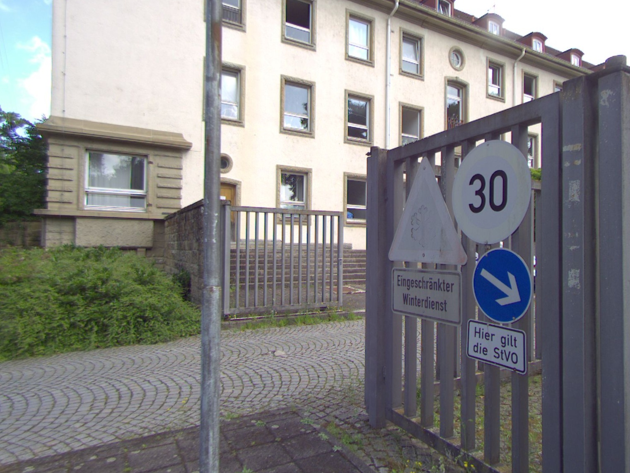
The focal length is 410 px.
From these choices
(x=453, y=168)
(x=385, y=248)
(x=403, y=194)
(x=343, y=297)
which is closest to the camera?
(x=453, y=168)

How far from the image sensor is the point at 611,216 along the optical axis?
1.74 m

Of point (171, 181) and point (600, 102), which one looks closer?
point (600, 102)

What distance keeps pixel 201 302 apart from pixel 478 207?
22.8 ft

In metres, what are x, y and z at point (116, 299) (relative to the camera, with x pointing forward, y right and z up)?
(7.28, -3.41, -1.05)

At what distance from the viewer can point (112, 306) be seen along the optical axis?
23.7ft

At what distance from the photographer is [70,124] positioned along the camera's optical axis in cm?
1316

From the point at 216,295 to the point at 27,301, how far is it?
10.0 feet

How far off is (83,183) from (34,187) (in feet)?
12.2

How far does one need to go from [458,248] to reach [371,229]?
3.07 feet

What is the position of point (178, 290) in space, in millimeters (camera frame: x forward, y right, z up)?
(9267, -3017, -1150)

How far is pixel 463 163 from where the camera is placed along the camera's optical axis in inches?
99.1

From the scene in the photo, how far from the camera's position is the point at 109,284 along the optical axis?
24.8 ft

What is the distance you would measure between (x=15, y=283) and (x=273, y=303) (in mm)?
4455

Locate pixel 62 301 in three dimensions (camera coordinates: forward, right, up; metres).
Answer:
(7.08, -4.18, -1.04)

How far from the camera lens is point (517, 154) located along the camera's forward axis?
217 cm

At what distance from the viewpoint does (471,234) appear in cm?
239

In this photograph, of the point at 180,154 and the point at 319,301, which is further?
the point at 180,154

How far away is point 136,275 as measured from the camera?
7880 mm

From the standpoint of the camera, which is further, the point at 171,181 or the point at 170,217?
the point at 171,181

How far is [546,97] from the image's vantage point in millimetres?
1993

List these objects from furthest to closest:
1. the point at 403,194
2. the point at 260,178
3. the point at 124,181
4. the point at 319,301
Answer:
the point at 260,178 > the point at 124,181 > the point at 319,301 > the point at 403,194

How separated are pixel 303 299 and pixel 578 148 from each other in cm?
744
